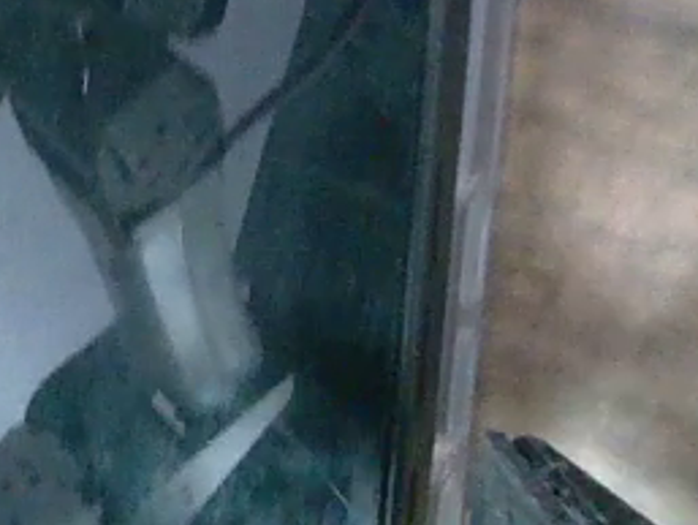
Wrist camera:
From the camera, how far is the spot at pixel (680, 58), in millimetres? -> 110 mm
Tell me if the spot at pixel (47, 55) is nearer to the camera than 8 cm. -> no
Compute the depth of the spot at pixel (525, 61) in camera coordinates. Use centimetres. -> 11.8 cm
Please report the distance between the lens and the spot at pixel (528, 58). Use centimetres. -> 11.7 cm
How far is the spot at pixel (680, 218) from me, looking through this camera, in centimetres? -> 11.1 cm
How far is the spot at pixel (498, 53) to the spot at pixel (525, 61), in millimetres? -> 5 mm
